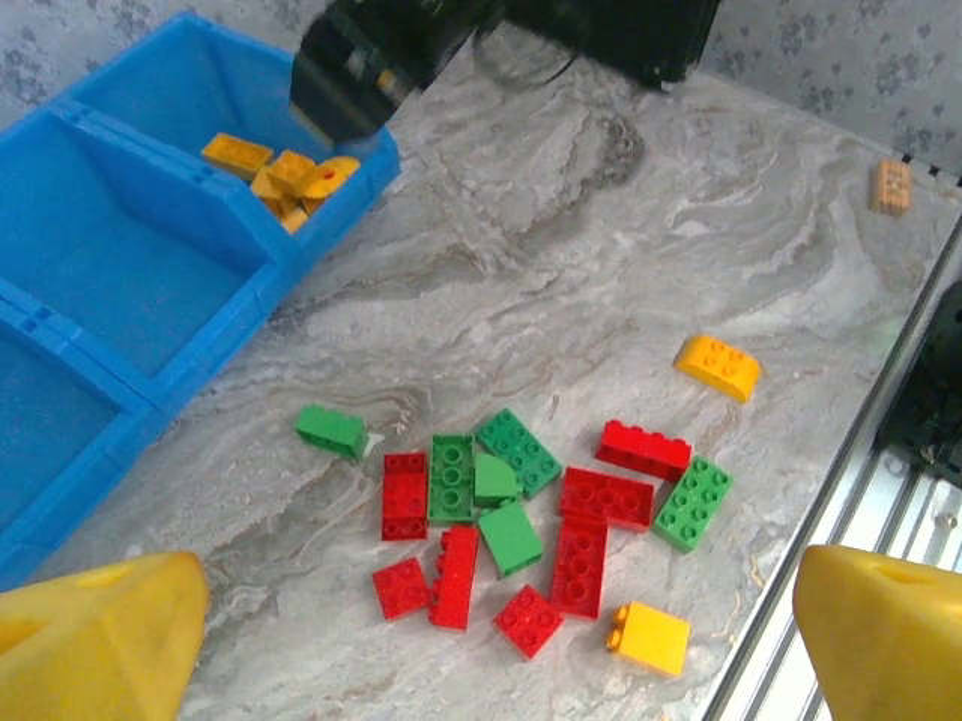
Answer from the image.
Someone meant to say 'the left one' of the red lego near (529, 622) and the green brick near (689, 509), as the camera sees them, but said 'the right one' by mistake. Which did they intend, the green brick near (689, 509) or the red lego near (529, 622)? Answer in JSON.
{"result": "the red lego"}
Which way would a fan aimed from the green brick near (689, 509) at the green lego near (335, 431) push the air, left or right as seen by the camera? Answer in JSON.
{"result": "left"}
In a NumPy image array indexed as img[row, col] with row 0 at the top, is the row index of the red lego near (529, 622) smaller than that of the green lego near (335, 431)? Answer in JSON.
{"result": "no"}
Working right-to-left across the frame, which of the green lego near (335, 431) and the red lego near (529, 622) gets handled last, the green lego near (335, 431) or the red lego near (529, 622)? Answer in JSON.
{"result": "the green lego"}
